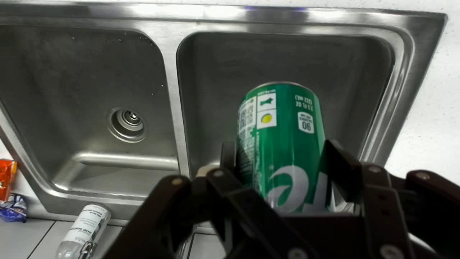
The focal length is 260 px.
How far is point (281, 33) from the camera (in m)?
0.405
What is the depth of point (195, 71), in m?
0.562
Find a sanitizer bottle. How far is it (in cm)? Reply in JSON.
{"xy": [84, 225], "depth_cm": 63.5}
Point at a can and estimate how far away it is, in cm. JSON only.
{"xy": [288, 140], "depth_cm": 14.0}
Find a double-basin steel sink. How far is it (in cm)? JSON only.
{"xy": [171, 90], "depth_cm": 48.2}
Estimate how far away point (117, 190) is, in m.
0.697
